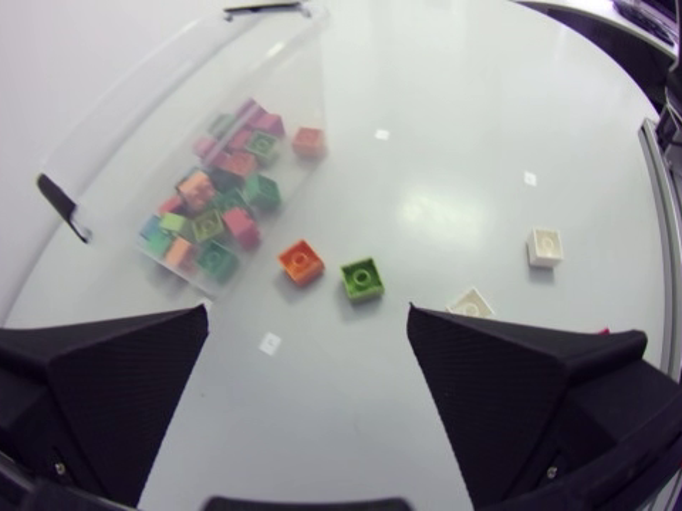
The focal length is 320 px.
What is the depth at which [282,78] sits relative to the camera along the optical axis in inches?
9.21

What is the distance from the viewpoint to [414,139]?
1.238 ft

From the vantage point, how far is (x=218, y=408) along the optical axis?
0.258 meters

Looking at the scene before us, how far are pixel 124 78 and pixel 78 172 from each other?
11.0 cm

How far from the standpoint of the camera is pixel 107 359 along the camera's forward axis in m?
0.044

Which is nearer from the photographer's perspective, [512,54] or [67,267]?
[67,267]

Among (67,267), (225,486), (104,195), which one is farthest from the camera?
(67,267)

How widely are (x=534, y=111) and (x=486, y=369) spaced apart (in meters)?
0.473

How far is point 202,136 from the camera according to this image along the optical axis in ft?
0.575

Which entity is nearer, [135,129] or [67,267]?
[135,129]

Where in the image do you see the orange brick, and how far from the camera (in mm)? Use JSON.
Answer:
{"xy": [300, 261], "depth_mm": 303}

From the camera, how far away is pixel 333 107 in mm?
427

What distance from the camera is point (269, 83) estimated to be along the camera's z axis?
8.72 inches

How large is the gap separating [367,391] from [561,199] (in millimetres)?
302

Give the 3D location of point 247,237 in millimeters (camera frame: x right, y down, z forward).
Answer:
(-89, -17, 300)

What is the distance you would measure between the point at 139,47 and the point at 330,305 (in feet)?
1.922

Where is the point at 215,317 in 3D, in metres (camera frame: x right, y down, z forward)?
(-0.124, 0.064, 0.301)

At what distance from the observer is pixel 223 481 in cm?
22.3
